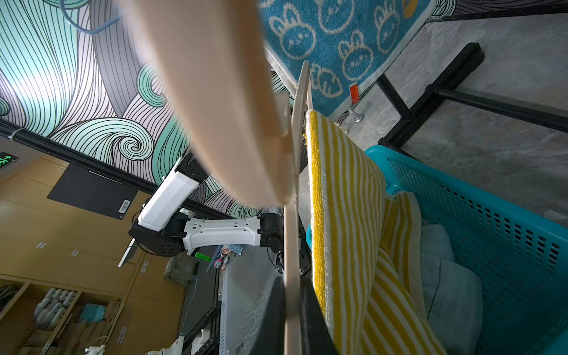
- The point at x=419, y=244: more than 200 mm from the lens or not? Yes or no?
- Yes
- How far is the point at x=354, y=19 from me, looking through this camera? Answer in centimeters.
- 27.6 cm
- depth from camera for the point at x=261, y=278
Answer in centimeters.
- 70.7 cm
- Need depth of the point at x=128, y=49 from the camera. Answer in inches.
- 20.9 in
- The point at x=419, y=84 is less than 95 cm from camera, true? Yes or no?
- Yes
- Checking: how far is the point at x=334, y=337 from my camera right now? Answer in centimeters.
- 14.5 cm
